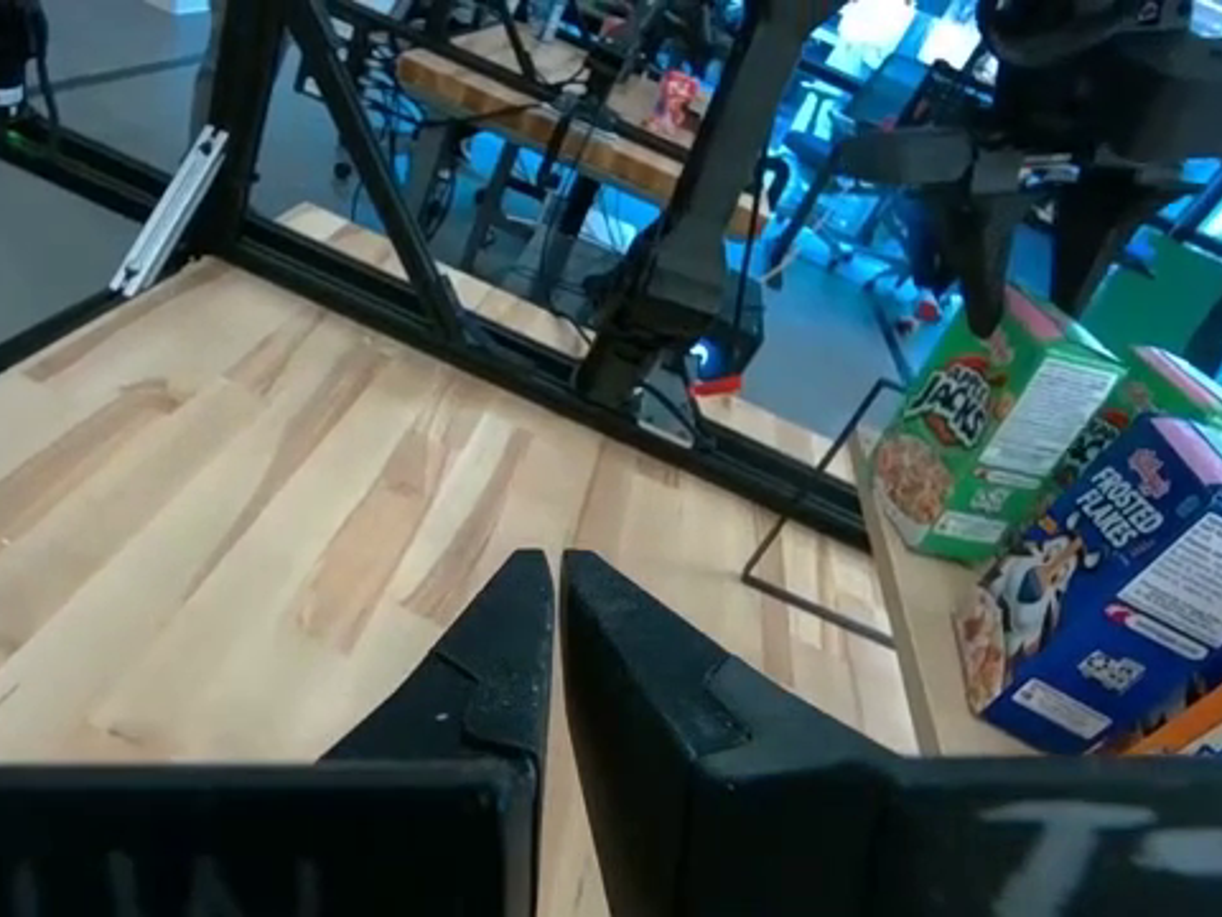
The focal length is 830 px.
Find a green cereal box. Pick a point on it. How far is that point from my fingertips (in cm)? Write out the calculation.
Where the fingertips would meet: at (574, 597), depth: about 10.9 cm
Green cereal box: at (1009, 393), depth: about 38.6 cm
Forward = object depth - fingertip depth = 38.6 - 10.9 = 27.7 cm
Right of the fingertips: about 23.2 cm
Down from the fingertips: about -4.8 cm
Total distance = sqrt(forward^2 + right^2 + down^2) = sqrt(27.7^2 + 23.2^2 + (-4.8)^2) = 36.4 cm
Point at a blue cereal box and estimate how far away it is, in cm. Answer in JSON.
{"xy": [1162, 559], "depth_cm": 28.1}
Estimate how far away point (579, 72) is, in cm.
189.0
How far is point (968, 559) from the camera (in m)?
0.43
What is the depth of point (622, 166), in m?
1.68
